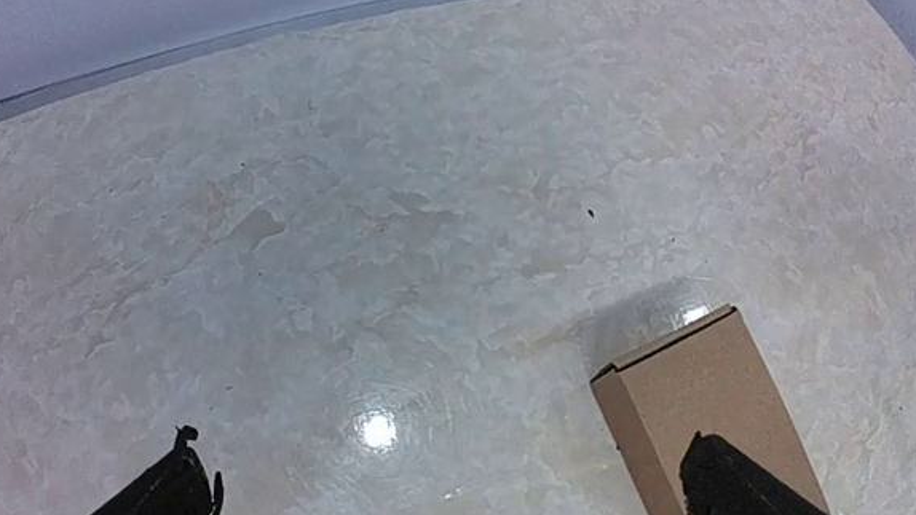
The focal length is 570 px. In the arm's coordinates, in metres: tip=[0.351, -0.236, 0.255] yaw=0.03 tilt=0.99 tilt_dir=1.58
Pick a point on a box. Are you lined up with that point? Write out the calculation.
Box: at (701, 378)
Spot straight below the gripper: (431, 496)
Offset right in the picture ≈ 0.154 m
Offset up in the picture ≈ 0.053 m
Picture right, in the arm's axes = (cos(yaw), sin(yaw)) = (cos(0.03), sin(0.03)) = (1.000, 0.030)
Picture up, in the arm's axes = (-sin(yaw), cos(yaw)) = (-0.030, 1.000)
Move = offset right · picture right + offset up · picture up = 0.154 · (1.000, 0.030) + 0.053 · (-0.030, 1.000) = (0.152, 0.058) m
New position = tip + move = (0.351, -0.236) + (0.152, 0.058) = (0.503, -0.178) m
Distance to move = √(0.152² + 0.058²) = 0.163 m
Lined up (within 0.02 m)? 0.163 ≥ 0.02, so no
